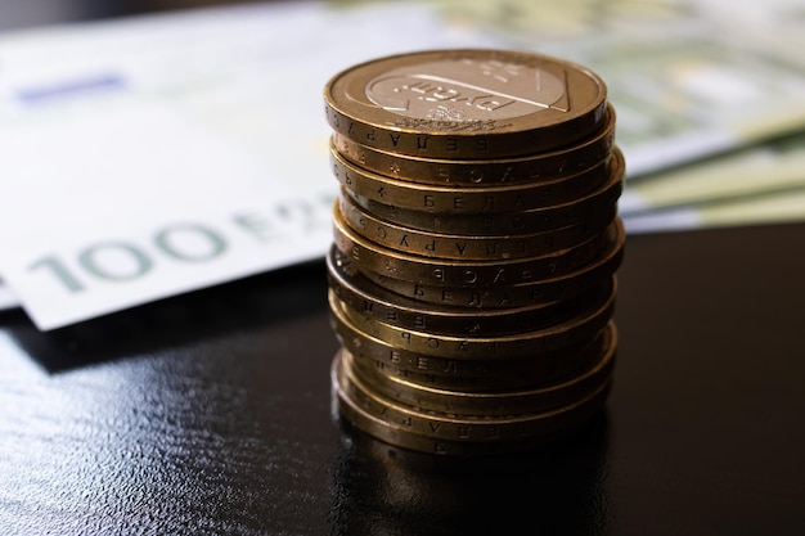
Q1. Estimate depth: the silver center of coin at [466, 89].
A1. 13.6 centimetres

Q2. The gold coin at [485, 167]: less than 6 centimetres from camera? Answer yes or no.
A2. no

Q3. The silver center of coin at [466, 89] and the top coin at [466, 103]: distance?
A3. 0.4 centimetres

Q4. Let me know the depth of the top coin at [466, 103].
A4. 13.2 centimetres

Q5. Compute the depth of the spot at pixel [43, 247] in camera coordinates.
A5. 17.2 centimetres

